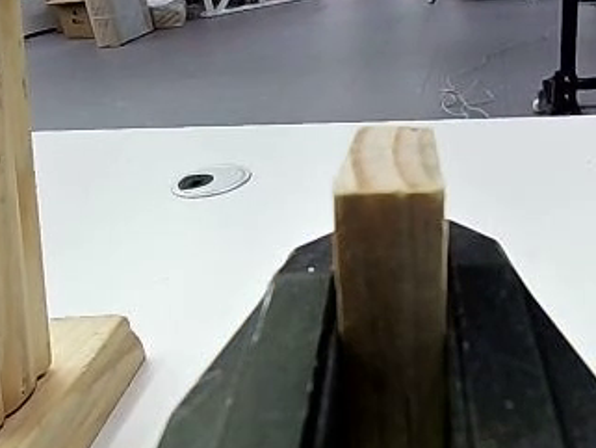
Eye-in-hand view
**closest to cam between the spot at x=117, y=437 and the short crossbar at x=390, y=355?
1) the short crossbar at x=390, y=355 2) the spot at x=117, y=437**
1

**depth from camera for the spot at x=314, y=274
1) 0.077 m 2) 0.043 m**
1

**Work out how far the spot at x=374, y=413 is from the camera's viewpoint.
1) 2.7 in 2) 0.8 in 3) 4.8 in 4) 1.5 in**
1

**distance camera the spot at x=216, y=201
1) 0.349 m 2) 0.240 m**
1

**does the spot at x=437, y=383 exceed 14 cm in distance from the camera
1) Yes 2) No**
2

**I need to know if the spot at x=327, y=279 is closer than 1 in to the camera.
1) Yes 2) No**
2

